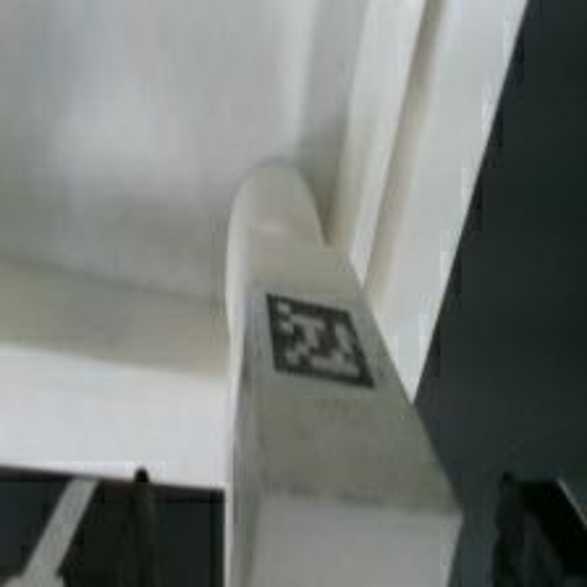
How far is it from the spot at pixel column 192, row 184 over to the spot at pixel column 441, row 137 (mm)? 79
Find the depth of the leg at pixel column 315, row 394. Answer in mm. 73
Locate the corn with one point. Not visible
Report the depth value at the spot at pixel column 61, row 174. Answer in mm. 131
